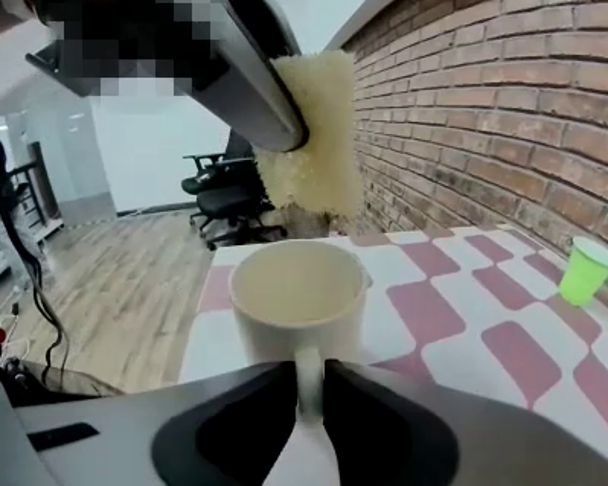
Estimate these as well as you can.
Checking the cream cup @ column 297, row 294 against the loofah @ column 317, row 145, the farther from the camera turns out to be the cream cup.
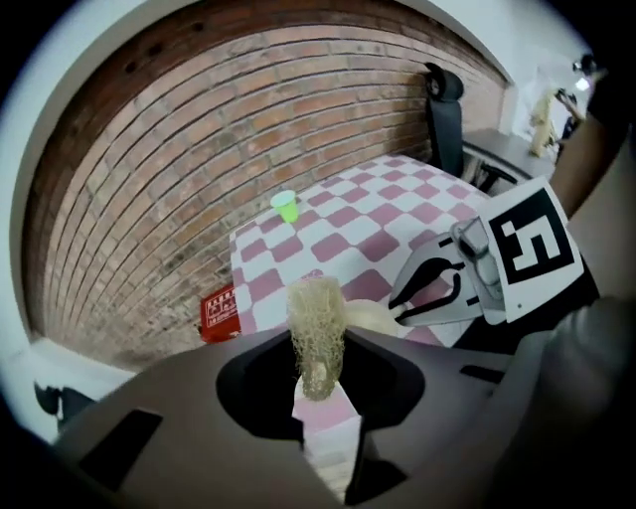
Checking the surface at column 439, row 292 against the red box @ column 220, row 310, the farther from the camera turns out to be the red box @ column 220, row 310.
